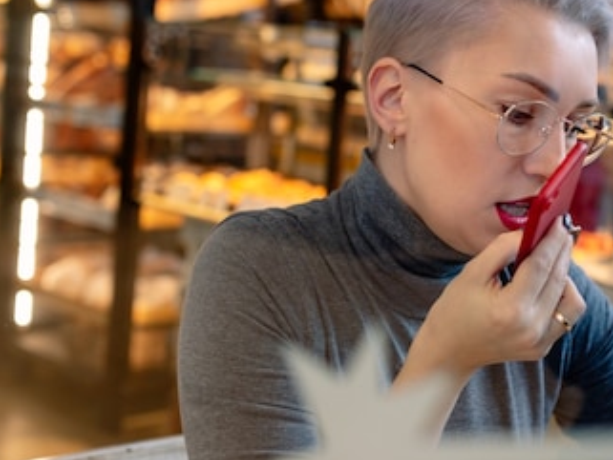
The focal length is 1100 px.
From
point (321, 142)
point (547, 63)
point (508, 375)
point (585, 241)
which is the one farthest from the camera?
point (321, 142)

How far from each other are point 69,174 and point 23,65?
36 cm

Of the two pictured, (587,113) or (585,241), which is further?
(585,241)

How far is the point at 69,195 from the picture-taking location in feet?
10.9

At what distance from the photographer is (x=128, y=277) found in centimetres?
280

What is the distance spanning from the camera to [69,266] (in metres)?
2.90

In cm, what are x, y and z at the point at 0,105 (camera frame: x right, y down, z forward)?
(-82, -34, 303)

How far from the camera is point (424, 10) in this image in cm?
94

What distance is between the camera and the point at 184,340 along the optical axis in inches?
39.4

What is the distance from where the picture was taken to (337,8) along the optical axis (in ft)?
15.1

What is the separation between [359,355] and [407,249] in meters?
0.11

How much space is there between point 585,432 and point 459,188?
456 millimetres

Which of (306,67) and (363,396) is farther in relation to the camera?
(306,67)

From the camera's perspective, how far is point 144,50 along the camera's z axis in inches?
133

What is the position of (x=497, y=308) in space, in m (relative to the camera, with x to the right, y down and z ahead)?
(0.13, 0.06, 0.77)

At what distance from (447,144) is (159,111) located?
2.66 metres

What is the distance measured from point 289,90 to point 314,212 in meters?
2.14

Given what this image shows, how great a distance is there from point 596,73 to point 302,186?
1.94m

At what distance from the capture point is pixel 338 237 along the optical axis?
101 centimetres

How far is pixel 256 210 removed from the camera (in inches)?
41.1

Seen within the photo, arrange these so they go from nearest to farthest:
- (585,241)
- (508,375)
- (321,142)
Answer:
1. (508,375)
2. (585,241)
3. (321,142)

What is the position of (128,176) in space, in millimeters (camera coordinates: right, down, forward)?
(-519, -158, 3277)

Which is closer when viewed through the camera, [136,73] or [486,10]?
[486,10]
